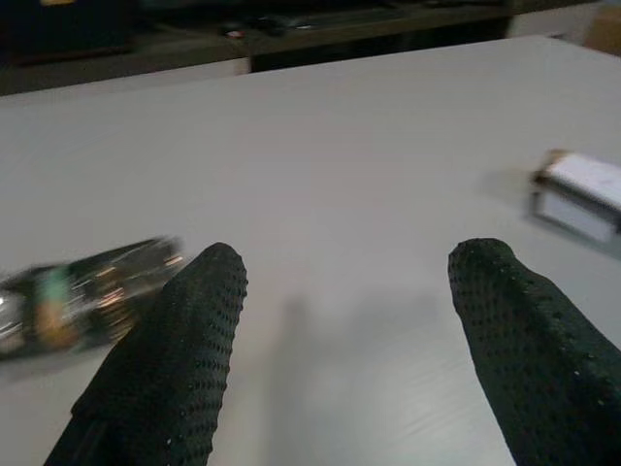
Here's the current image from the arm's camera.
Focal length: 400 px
Check which of the point at <75, 314> and the point at <190, 318> is farther from the camera. The point at <75, 314>
Estimate the distance that separates the point at <307, 424> and the point at <75, 314>. 0.108 m
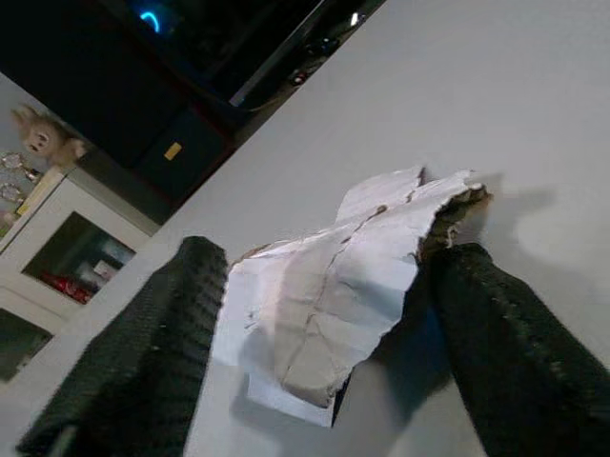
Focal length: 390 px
Check which of the point at <571, 271> and the point at <28, 79> is farther from the camera. The point at <28, 79>
Estimate the distance that separates the point at <179, 41> and the point at <571, 271>. 1.002 m
